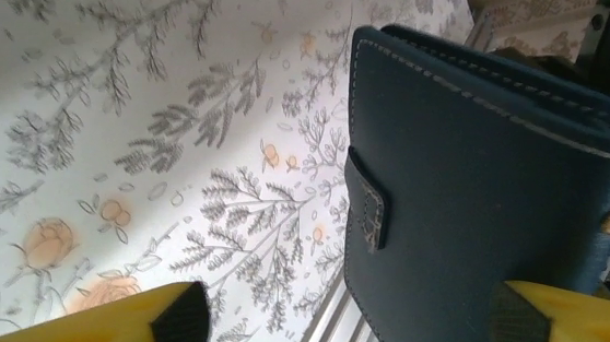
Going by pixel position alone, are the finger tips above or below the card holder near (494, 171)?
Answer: Below.
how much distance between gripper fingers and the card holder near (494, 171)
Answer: ~4.2 centimetres.
